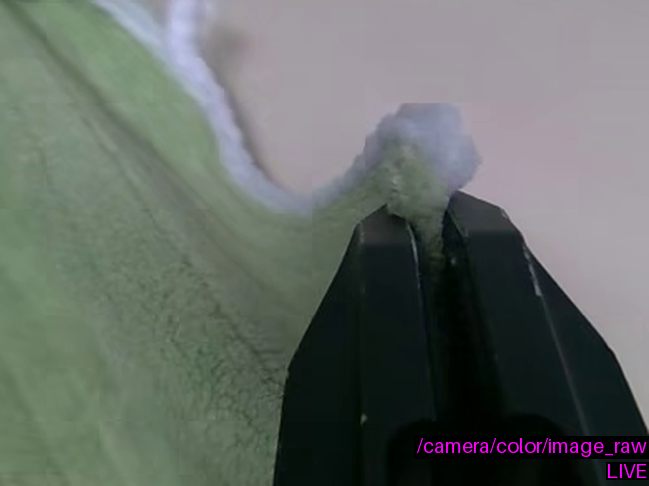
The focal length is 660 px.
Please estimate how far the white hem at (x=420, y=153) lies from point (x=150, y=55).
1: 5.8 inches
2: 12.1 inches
1
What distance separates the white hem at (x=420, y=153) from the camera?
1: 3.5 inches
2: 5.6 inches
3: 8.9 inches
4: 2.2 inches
1
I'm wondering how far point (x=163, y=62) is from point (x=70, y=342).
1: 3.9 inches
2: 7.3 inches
1
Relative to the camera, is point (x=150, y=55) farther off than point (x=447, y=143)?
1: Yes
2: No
1
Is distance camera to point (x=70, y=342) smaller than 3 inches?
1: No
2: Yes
1
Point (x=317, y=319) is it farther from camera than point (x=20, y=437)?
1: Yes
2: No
2
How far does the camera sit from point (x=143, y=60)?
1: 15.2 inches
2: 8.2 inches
2
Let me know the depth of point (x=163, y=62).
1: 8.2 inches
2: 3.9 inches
1
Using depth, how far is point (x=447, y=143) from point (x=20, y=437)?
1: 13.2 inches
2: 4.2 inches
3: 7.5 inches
2
